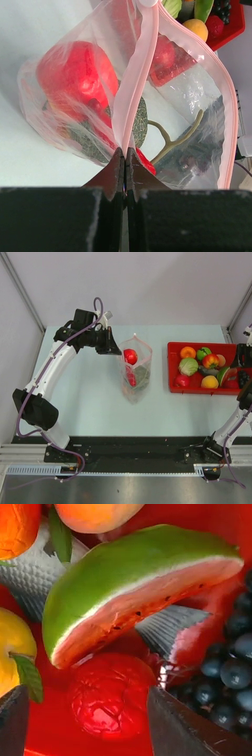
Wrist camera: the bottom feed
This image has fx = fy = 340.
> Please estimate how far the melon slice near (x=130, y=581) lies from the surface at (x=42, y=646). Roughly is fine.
about 11 centimetres
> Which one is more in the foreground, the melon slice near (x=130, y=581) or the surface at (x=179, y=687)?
the melon slice near (x=130, y=581)
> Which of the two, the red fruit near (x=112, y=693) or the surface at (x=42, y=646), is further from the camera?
the surface at (x=42, y=646)
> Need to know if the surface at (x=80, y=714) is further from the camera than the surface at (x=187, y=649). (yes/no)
no
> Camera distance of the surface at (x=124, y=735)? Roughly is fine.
about 23 centimetres
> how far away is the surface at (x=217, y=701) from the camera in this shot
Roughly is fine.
about 23 centimetres
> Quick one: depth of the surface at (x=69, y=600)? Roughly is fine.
about 21 centimetres
